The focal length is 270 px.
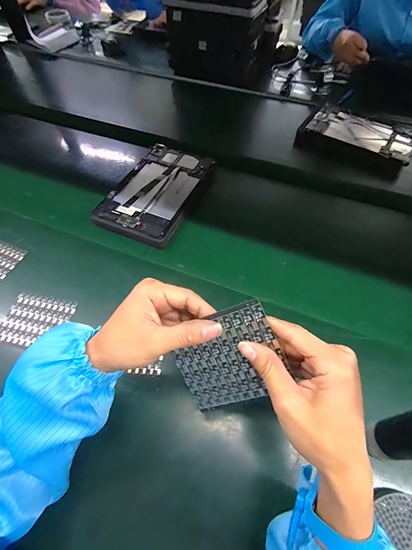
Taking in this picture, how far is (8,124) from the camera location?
0.711 metres

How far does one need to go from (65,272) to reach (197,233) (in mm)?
245

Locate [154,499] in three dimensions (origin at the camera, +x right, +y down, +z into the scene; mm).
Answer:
(-60, 265, 331)

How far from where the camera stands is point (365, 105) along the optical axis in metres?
0.845

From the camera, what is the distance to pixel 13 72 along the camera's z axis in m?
1.006

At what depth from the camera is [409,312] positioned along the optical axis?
421 mm

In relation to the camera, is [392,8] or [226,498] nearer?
[226,498]

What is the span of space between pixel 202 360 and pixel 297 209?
1.500 feet

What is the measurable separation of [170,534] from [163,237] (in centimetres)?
39.8

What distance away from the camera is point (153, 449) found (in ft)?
1.160

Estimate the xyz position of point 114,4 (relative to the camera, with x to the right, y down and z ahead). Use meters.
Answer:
(-0.376, -1.117, 1.118)

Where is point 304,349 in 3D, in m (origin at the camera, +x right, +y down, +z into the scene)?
(0.074, 0.055, 0.202)

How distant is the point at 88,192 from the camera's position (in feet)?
1.940

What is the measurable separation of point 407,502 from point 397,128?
0.718 m

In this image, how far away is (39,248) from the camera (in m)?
0.500

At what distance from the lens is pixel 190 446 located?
357mm

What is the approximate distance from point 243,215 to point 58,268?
1.198 ft

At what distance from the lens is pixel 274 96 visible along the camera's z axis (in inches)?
30.69

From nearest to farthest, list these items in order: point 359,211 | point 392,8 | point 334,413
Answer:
point 334,413
point 359,211
point 392,8

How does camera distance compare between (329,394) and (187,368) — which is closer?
(329,394)

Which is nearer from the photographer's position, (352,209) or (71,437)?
(71,437)

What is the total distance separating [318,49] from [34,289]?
1063mm

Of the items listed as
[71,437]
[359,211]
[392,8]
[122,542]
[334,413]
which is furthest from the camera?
[392,8]
